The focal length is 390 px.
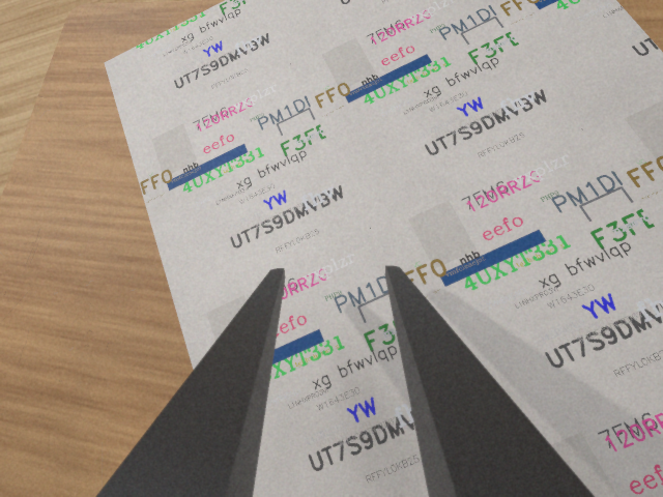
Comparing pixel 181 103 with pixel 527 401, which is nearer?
pixel 527 401

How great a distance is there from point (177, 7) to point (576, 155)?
19.6 cm

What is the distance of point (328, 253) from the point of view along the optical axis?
149 millimetres

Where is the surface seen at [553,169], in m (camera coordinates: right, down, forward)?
(0.081, -0.029, 0.142)

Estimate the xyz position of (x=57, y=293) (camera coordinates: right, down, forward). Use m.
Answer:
(-0.117, 0.019, 0.166)

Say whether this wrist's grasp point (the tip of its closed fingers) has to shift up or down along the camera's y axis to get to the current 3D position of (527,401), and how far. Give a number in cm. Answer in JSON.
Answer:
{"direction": "down", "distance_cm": 4.1}

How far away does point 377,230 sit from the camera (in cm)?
14.8

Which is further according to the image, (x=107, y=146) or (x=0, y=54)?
(x=0, y=54)

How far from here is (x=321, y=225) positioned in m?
0.152

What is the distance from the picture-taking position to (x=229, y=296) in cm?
15.2

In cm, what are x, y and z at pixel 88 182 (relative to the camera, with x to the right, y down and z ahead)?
(-11.1, -3.0, 17.8)

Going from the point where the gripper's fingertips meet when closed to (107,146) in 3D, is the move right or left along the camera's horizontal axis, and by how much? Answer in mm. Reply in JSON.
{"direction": "left", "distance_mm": 106}

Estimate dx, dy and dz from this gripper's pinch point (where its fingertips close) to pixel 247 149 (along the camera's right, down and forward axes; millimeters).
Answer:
(-38, -50, 37)

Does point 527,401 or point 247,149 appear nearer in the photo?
point 527,401

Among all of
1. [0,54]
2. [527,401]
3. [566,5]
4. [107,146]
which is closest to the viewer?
[527,401]

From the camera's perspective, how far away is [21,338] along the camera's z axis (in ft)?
0.538

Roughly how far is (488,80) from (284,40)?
92 millimetres

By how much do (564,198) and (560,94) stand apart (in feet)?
0.139

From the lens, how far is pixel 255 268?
0.153 meters

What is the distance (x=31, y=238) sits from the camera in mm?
176

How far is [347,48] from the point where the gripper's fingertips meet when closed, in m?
0.104

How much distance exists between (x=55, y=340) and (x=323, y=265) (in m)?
0.117

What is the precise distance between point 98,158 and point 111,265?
2.10 inches

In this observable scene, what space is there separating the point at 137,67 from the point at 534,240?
0.195 metres

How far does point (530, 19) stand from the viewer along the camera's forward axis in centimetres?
15.8

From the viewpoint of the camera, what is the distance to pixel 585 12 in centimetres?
15.5

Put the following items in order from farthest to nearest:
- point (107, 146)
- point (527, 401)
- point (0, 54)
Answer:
point (0, 54)
point (107, 146)
point (527, 401)
